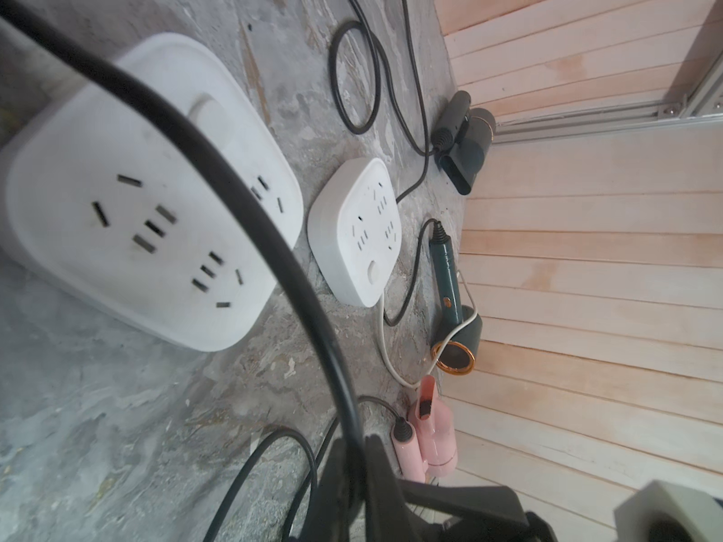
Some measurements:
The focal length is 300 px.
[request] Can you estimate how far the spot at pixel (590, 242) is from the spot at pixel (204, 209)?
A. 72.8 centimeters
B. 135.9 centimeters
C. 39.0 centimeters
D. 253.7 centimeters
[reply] A
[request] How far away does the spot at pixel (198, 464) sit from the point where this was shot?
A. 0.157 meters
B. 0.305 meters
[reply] A
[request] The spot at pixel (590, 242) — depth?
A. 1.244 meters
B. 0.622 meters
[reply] B
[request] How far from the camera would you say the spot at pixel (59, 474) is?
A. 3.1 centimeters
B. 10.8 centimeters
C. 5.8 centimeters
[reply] B
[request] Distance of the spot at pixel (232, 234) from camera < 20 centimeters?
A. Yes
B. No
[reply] A
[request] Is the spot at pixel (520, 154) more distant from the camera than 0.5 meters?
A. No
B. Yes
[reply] B
